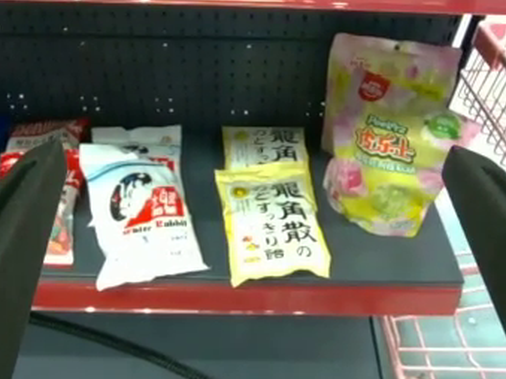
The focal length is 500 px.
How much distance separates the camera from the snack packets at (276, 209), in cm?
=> 63.9 centimeters
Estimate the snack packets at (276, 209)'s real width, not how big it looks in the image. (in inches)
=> 4.5 inches
